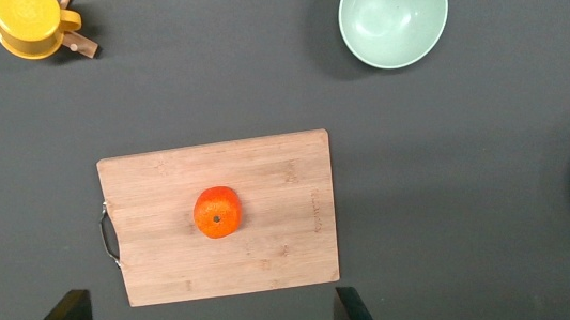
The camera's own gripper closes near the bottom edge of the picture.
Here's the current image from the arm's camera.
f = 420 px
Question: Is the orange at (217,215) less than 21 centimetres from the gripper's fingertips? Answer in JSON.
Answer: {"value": false}

